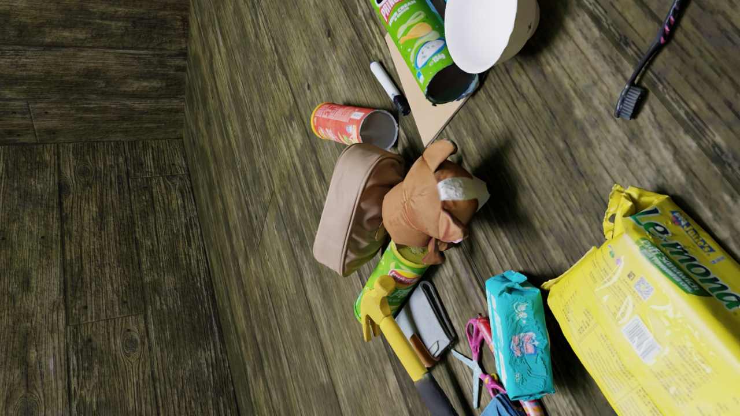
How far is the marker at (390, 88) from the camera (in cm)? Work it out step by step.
Opposite edges: (372, 61), (408, 114)
True size across the view ≈ 10.2 cm
Apparent size = √((408 - 372)² + (114 - 61)²) = 64 px
Focal length ≈ 530 px
Depth = focal length × true size / apparent size = 530 × 10.2 / 64 = 84.5 cm
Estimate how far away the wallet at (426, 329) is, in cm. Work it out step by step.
Opposite edges: (414, 288), (451, 347)
True size across the view ≈ 10.6 cm
Apparent size = √((451 - 414)² + (347 - 288)²) = 70 px
Depth = focal length × true size / apparent size = 530 × 10.6 / 70 = 80.3 cm
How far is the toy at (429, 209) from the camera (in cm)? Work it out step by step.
Opposite edges: (456, 145), (384, 227)
True size across the view ≈ 13.8 cm
Apparent size = √((456 - 384)² + (227 - 145)²) = 109 px
Depth = focal length × true size / apparent size = 530 × 13.8 / 109 = 67.1 cm
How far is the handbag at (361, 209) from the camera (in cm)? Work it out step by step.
Opposite edges: (377, 147), (338, 274)
True size across the view ≈ 20.4 cm
Apparent size = √((377 - 338)² + (274 - 147)²) = 133 px
Depth = focal length × true size / apparent size = 530 × 20.4 / 133 = 81.3 cm
